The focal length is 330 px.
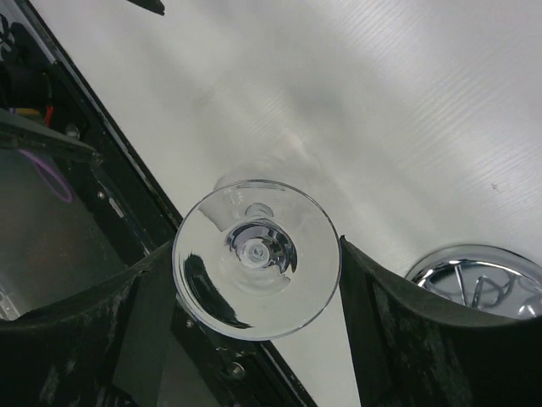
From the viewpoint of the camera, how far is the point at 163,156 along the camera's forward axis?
0.447 meters

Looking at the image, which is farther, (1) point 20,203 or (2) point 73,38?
(1) point 20,203

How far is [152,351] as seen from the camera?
0.362 ft

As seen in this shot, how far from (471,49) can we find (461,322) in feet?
0.986

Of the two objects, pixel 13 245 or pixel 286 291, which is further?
pixel 13 245

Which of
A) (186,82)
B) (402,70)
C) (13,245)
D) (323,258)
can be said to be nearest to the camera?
(323,258)

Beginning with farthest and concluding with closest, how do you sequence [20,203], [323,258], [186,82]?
[20,203]
[186,82]
[323,258]

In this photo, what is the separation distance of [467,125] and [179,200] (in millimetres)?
346

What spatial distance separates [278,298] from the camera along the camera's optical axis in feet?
0.469

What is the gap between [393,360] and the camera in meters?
0.081

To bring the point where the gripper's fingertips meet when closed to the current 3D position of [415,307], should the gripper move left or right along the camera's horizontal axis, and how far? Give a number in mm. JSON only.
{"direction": "right", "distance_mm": 39}

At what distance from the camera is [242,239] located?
0.146m

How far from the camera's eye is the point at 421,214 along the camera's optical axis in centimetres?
33.0

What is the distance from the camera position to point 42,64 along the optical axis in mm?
491

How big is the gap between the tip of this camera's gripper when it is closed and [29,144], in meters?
0.125

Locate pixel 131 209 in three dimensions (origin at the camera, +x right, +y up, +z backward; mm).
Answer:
(-212, -5, -495)

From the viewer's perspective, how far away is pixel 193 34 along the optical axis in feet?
1.263

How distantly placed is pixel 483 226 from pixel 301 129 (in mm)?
202

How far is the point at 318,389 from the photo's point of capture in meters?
0.434

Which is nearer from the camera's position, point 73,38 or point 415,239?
point 415,239

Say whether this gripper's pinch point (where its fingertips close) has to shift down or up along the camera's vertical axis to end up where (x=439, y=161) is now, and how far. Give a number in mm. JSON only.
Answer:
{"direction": "up", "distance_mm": 61}

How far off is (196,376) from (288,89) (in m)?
0.449

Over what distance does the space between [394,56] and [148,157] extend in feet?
1.083

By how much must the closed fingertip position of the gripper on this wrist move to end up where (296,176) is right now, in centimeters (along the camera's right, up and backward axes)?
(3.2, 5.2, -22.6)

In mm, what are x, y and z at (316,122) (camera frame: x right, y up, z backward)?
(45, 87, -351)

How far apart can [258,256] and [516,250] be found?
0.280 metres

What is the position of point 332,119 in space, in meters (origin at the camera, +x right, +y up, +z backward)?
(0.061, 0.089, -0.344)
